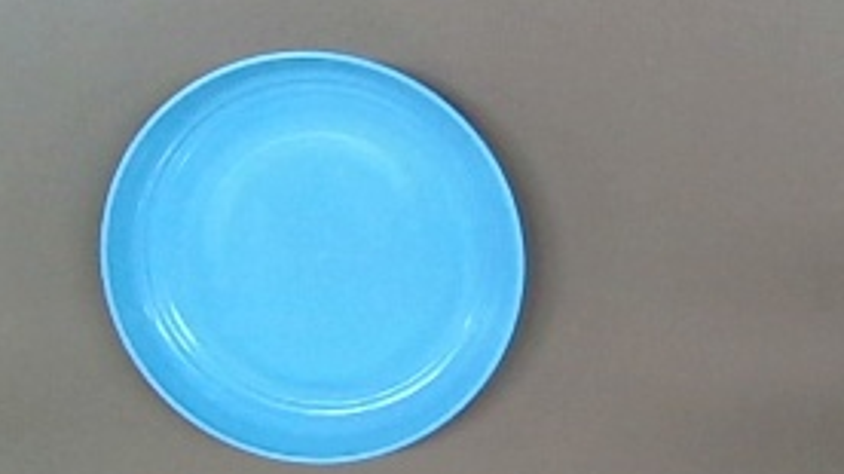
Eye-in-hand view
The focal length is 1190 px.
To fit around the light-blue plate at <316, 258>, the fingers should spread 0.202 m.
